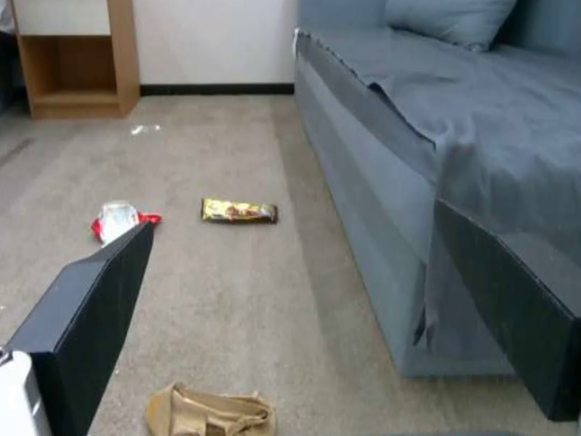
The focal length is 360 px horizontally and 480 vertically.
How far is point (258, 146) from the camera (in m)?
1.35
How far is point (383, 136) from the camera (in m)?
0.58
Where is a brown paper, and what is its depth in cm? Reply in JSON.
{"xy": [181, 415], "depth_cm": 46.3}
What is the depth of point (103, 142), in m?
1.35
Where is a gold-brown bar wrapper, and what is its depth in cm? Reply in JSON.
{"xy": [217, 210], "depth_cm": 93.8}
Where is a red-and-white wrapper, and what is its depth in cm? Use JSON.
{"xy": [120, 215], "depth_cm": 85.8}
